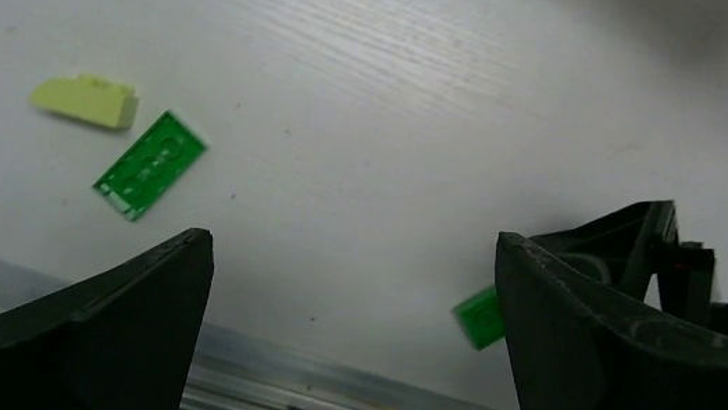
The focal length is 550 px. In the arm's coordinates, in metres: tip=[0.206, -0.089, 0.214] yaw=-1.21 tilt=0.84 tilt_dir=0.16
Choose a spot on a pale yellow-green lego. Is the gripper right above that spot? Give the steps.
Pale yellow-green lego: at (89, 97)
Spot straight below the gripper: (296, 185)
Gap right in the image ≈ -0.114 m
Gap up in the image ≈ 0.053 m
Image right, in the arm's axes = (cos(yaw), sin(yaw)) = (cos(-1.21), sin(-1.21)) = (0.353, -0.936)
Image up, in the arm's axes = (-sin(yaw), cos(yaw)) = (0.936, 0.353)
Move = gap right × image right + gap up × image up = -0.114 × (0.353, -0.936) + 0.053 × (0.936, 0.353) = (0.009, 0.125) m
Target = tip + move = (0.206, -0.089) + (0.009, 0.125) = (0.215, 0.036) m
Length of the move = √(0.009² + 0.125²) = 0.125 m
Lined up (within 0.02 m)? 0.125 ≥ 0.02, so no
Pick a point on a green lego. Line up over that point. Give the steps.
Green lego: at (163, 153)
Spot straight below the gripper: (296, 185)
Gap right in the image ≈ -0.080 m
Gap up in the image ≈ 0.021 m
Image right, in the arm's axes = (cos(yaw), sin(yaw)) = (cos(-1.21), sin(-1.21)) = (0.353, -0.936)
Image up, in the arm's axes = (-sin(yaw), cos(yaw)) = (0.936, 0.353)
Move = gap right × image right + gap up × image up = -0.080 × (0.353, -0.936) + 0.021 × (0.936, 0.353) = (-0.009, 0.082) m
Target = tip + move = (0.206, -0.089) + (-0.009, 0.082) = (0.197, -0.007) m
Length of the move = √((-0.009)² + 0.082²) = 0.082 m
Lined up before moving (within 0.02 m)? 0.082 ≥ 0.02, so no
